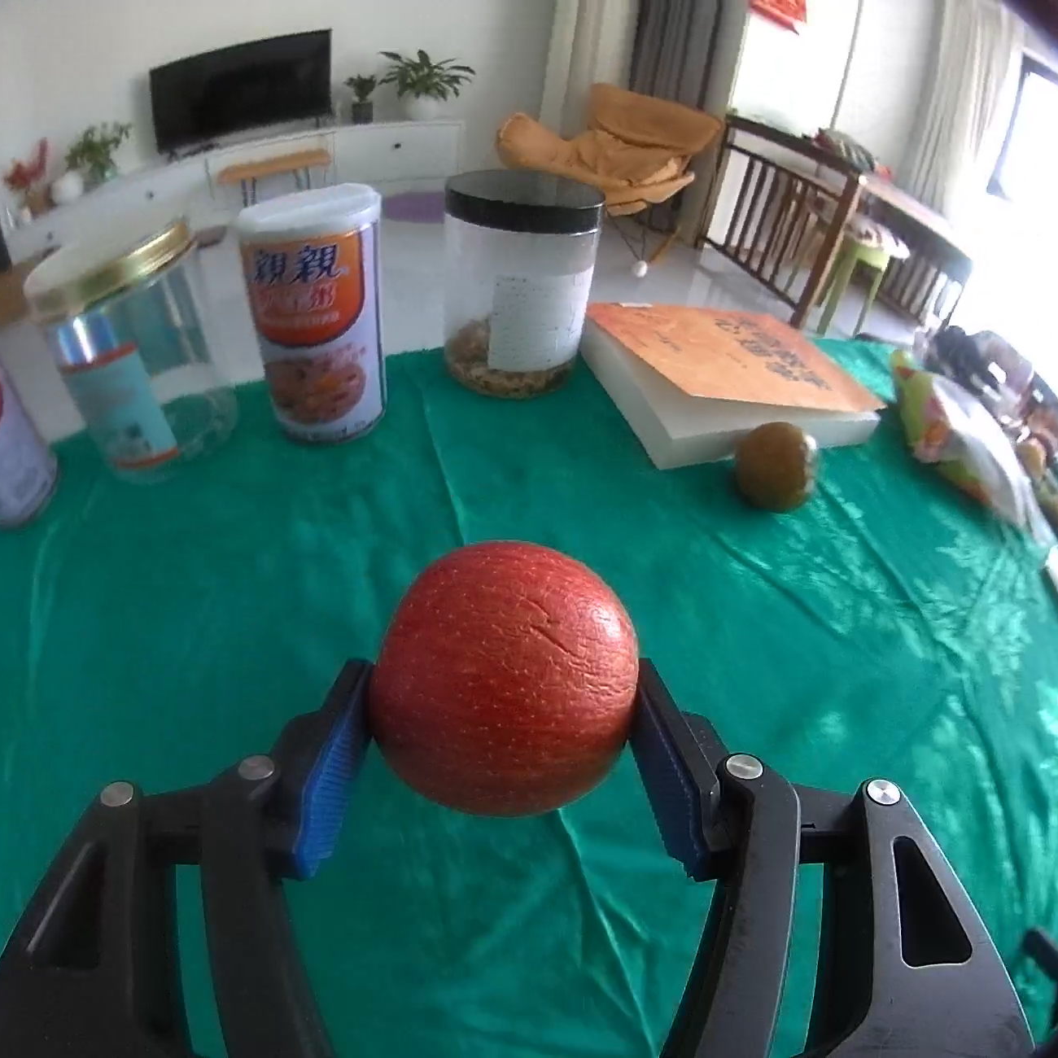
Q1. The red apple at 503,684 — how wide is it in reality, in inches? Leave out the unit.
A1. 2.1

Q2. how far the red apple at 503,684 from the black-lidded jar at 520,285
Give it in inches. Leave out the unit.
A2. 8.3

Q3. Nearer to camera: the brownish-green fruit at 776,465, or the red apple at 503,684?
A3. red apple

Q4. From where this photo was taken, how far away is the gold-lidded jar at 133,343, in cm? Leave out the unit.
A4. 16.5

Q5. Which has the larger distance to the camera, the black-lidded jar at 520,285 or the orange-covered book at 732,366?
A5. orange-covered book

